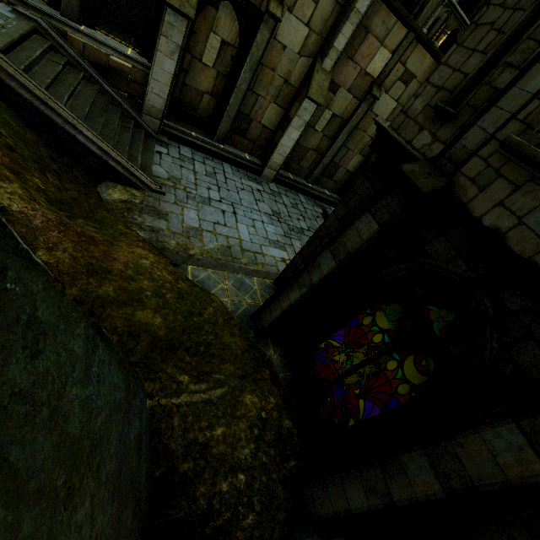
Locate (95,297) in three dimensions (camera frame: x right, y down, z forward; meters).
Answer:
(-3.20, 0.50, 4.96)

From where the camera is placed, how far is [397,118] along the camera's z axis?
18.5 feet

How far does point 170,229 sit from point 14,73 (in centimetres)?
488

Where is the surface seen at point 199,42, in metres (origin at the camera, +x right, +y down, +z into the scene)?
(-2.77, -8.94, 10.61)

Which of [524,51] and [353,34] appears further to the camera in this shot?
[353,34]

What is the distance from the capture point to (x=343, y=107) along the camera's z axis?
13.8 m

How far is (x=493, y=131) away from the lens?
159 inches

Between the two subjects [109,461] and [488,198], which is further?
[488,198]

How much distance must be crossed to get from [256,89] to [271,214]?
18.6 ft

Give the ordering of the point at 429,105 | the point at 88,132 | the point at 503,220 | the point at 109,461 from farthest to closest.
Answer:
the point at 88,132, the point at 429,105, the point at 503,220, the point at 109,461

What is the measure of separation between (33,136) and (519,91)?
10058 millimetres

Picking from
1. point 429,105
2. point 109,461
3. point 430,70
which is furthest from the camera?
point 430,70

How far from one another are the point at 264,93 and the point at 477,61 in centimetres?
999

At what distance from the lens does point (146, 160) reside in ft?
33.6

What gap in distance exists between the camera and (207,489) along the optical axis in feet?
13.8

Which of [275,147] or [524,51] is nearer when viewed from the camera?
[524,51]

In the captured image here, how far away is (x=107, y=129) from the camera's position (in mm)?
9023

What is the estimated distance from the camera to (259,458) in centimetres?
487

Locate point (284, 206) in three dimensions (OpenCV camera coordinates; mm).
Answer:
(765, -3299, 13984)

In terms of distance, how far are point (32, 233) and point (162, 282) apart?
8.02 feet

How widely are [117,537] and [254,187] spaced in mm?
12997

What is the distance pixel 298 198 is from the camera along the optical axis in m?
15.6

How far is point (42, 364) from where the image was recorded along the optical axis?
4.83 ft
